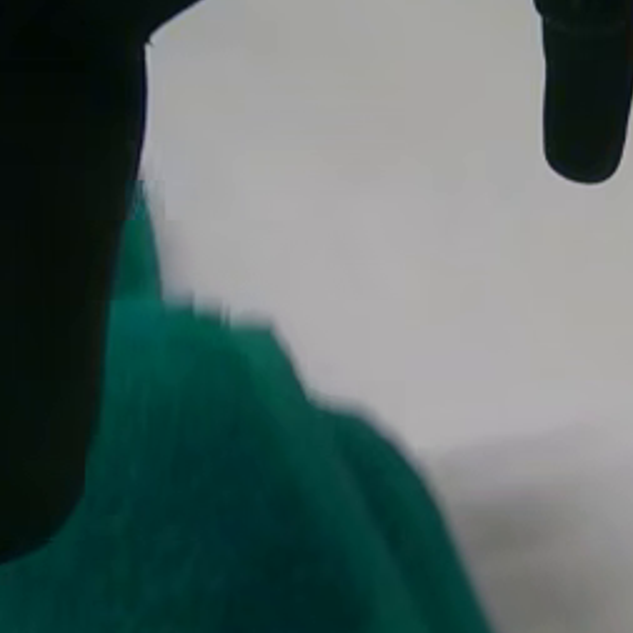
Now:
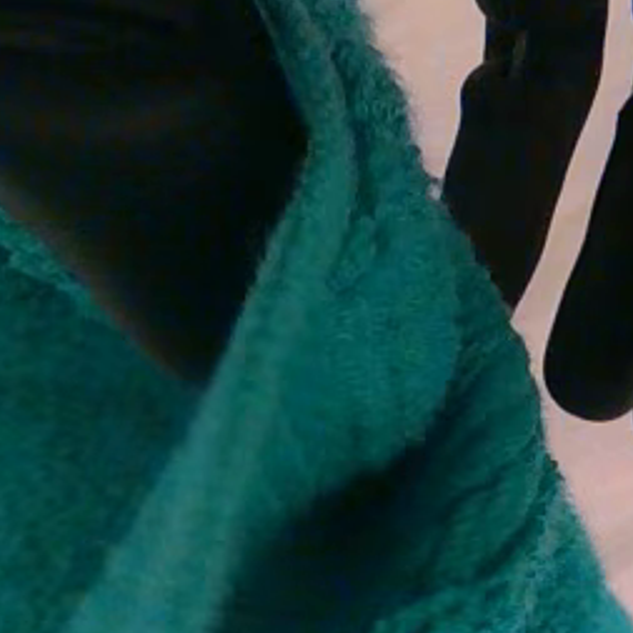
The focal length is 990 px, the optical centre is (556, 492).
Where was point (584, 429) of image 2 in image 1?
out of view
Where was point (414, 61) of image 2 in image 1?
out of view
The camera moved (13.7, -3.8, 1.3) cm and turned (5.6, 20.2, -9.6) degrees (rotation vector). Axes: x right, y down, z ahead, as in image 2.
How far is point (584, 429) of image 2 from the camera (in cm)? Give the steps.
Same point in image 1: out of view, so can't triangulate
Estimated depth ≈ 61.2 cm
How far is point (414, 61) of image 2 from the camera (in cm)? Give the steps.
Same point in image 1: out of view, so can't triangulate
Estimated depth ≈ 66.4 cm
